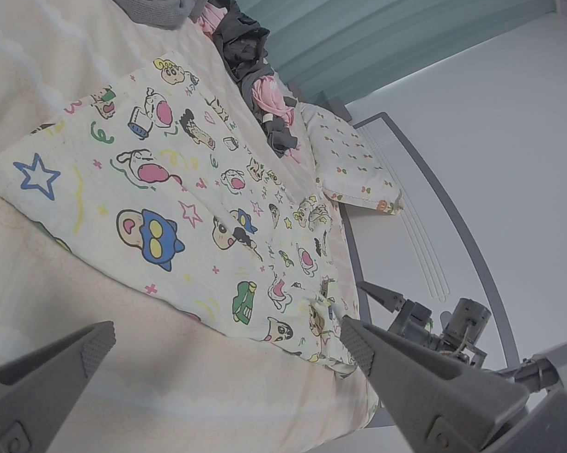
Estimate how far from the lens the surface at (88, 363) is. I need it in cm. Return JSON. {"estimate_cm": 6.2}
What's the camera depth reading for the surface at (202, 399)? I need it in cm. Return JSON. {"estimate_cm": 15.8}
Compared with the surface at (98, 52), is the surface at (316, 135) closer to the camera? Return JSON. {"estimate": false}
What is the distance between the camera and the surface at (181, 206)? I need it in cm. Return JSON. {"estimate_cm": 19.4}
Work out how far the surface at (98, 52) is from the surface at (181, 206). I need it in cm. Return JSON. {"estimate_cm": 18.2}
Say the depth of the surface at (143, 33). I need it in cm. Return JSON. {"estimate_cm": 22.5}
